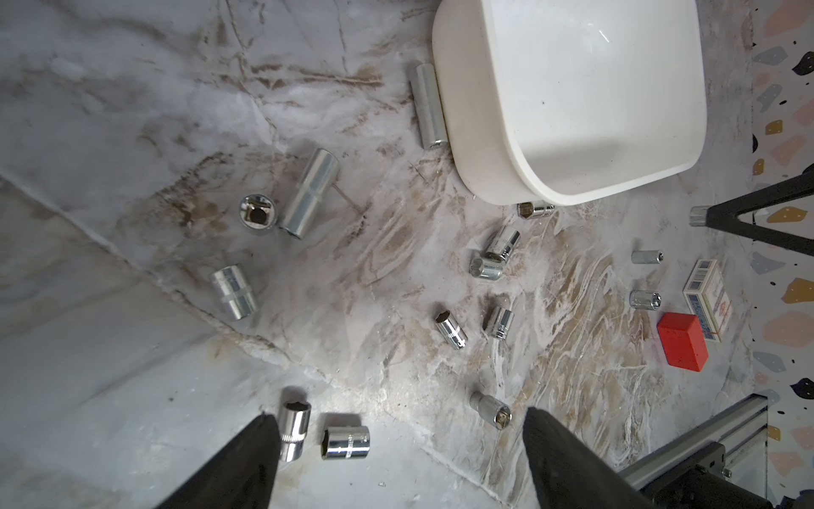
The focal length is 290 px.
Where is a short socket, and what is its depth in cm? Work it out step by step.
Position in the image: (450, 329)
Endpoints: (439, 313), (463, 347)
Size in the image = sqrt((463 - 439)**2 + (347 - 313)**2) = 42 px
True size ~ 2.7 cm
Distance = focal length * true size / size in the image = 290 * 2.7 / 42 = 18.6 cm
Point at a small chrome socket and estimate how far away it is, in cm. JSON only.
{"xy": [645, 299], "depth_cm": 30.5}
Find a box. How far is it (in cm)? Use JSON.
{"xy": [705, 294], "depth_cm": 36.0}
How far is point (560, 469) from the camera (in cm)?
7.3
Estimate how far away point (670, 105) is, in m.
0.264
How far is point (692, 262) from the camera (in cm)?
38.2
